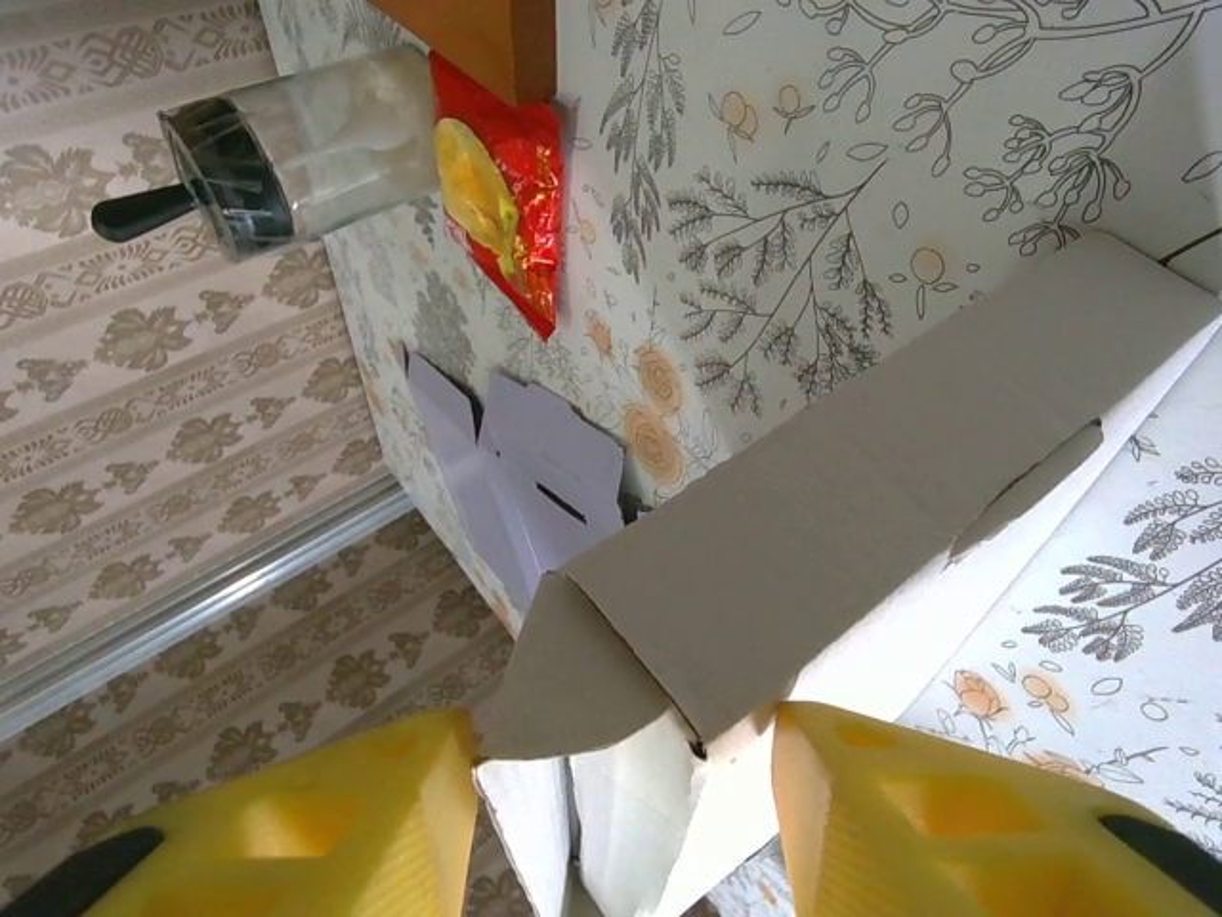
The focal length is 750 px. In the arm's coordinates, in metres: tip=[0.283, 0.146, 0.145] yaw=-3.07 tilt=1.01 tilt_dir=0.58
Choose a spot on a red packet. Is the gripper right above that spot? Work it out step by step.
Red packet: at (499, 151)
Going straight down, the gripper lands at: (644, 728)
Gap right in the picture ≈ -0.218 m
Gap up in the picture ≈ -0.043 m, after correcting for the viewing angle (in raw pixels, the point is above the landing spot)
Picture right, in the arm's axes = (cos(yaw), sin(yaw)) = (cos(-3.07), sin(-3.07)) = (-0.997, -0.072)
Picture up, in the arm's axes = (-sin(yaw), cos(yaw)) = (0.072, -0.997)
Move = gap right × picture right + gap up × picture up = -0.218 × (-0.997, -0.072) + (-0.043) × (0.072, -0.997) = (0.214, 0.059) m
Target = tip + move = (0.283, 0.146) + (0.214, 0.059) = (0.497, 0.205) m
Length of the move = √(0.214² + 0.059²) = 0.222 m
Lined up (within 0.02 m)? 0.222 ≥ 0.02, so no
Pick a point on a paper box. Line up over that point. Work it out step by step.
Paper box: at (829, 564)
Going straight down, the gripper lands at: (644, 728)
Gap right in the picture ≈ 0.000 m
Gap up in the picture ≈ 0.008 m
Picture right, in the arm's axes = (cos(yaw), sin(yaw)) = (cos(-3.07), sin(-3.07)) = (-0.997, -0.072)
Picture up, in the arm's axes = (-sin(yaw), cos(yaw)) = (0.072, -0.997)
Move = gap right × picture right + gap up × picture up = 0.000 × (-0.997, -0.072) + 0.008 × (0.072, -0.997) = (0.001, -0.008) m
Target = tip + move = (0.283, 0.146) + (0.001, -0.008) = (0.284, 0.138) m
Length of the move = √(0.001² + (-0.008)²) = 0.008 m
Lined up before the move (within 0.02 m)? 0.008 < 0.02, so yes
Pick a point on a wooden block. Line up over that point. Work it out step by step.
Wooden block: at (503, 39)
Going straight down, the gripper lands at: (644, 728)
Gap right in the picture ≈ -0.207 m
Gap up in the picture ≈ 0.000 m
Picture right, in the arm's axes = (cos(yaw), sin(yaw)) = (cos(-3.07), sin(-3.07)) = (-0.997, -0.072)
Picture up, in the arm's axes = (-sin(yaw), cos(yaw)) = (0.072, -0.997)
Move = gap right × picture right + gap up × picture up = -0.207 × (-0.997, -0.072) + 0.000 × (0.072, -0.997) = (0.206, 0.015) m
Target = tip + move = (0.283, 0.146) + (0.206, 0.015) = (0.489, 0.161) m
Length of the move = √(0.206² + 0.015²) = 0.207 m
Lined up before the move (within 0.02 m)? 0.207 ≥ 0.02, so no
